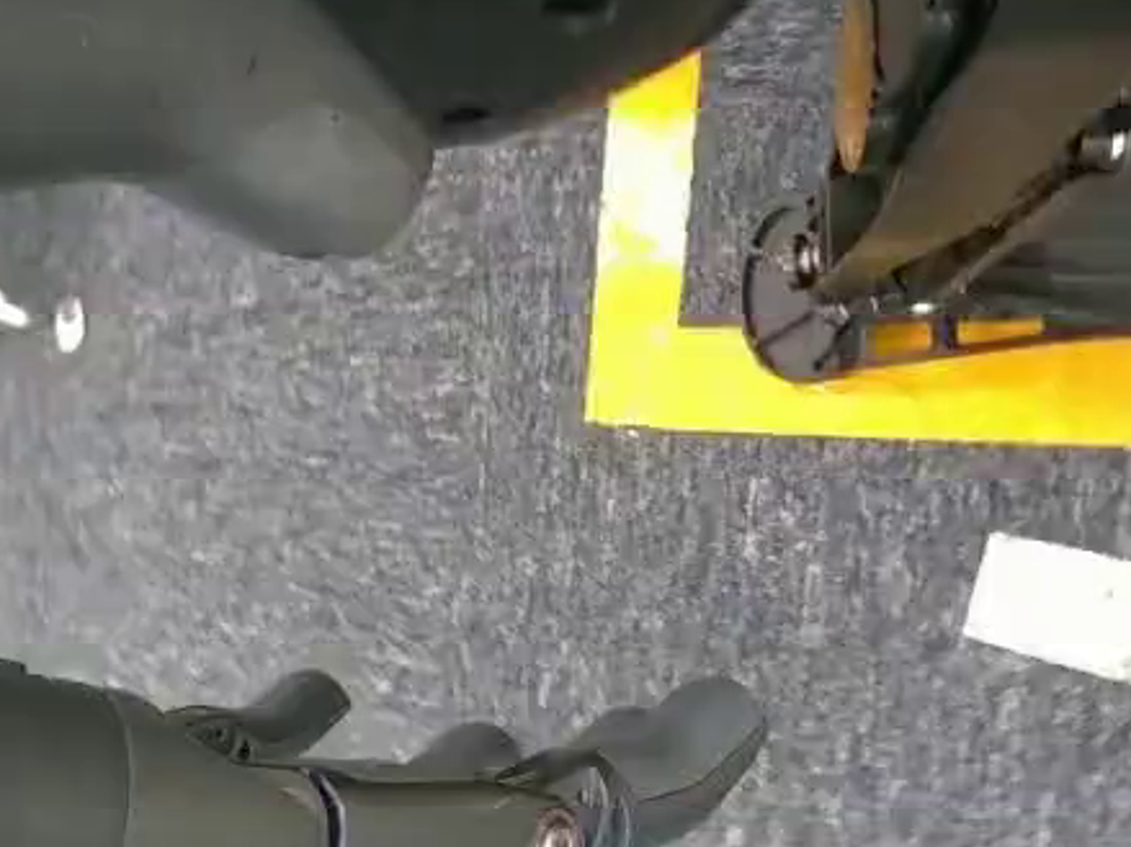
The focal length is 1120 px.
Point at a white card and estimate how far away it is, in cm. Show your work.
Position in the image: (1073, 608)
Edges: (1058, 664), (1087, 552)
Size in the image = √((1087 - 1058)² + (664 - 552)²) = 116 px
Physical size ≈ 5.5 cm
Distance = focal length × physical size / size in the image = 1120 × 5.5 / 116 = 53.1 cm
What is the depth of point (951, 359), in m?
0.55
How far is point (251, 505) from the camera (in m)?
0.88
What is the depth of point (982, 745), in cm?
55.2
